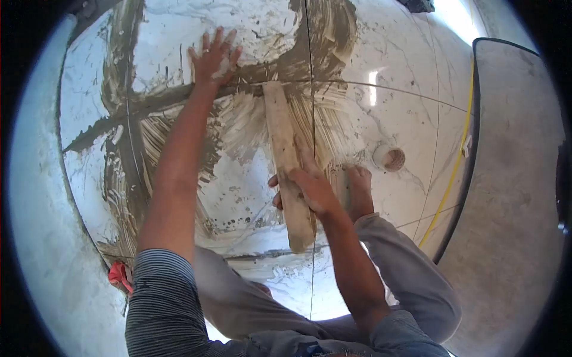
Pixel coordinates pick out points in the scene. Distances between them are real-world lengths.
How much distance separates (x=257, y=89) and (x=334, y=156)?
261mm

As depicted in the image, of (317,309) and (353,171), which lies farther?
(317,309)

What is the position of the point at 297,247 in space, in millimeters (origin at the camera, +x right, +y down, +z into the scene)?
(10, 103, 299)

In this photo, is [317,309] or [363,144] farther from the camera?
[317,309]

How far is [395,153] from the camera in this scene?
1.637 ft

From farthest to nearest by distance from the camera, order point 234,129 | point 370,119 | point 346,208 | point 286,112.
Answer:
1. point 346,208
2. point 370,119
3. point 234,129
4. point 286,112

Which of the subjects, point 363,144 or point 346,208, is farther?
point 346,208

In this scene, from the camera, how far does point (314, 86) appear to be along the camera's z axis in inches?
15.60

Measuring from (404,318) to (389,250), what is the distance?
0.629ft

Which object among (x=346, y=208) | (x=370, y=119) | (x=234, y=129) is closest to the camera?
(x=234, y=129)

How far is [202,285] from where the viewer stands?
36.6 centimetres

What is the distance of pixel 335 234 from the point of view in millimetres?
304

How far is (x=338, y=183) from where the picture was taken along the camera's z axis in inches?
19.95

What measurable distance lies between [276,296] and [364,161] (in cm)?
63.4

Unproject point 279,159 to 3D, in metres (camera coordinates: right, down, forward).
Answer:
(-0.021, -0.048, 0.325)

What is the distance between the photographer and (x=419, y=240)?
728mm

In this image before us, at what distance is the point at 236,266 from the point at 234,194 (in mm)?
289

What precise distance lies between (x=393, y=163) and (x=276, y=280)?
0.585 meters

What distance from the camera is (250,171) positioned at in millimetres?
455

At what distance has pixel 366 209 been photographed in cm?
49.5

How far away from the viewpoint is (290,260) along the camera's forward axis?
602 millimetres

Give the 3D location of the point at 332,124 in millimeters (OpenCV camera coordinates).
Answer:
(106, -157, 439)

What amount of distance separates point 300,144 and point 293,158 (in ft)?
0.101
